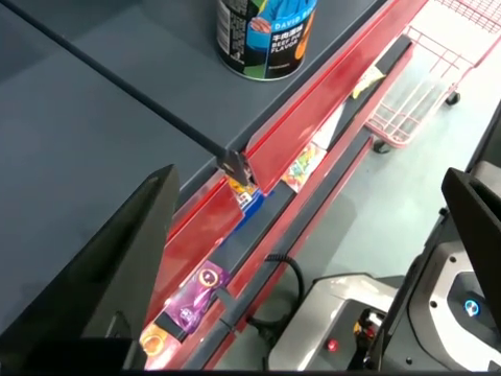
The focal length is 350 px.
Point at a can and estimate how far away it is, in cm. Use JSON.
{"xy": [263, 26], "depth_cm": 21.7}
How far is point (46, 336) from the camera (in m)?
0.07
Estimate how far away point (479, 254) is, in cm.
10.8
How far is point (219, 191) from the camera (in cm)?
21.3
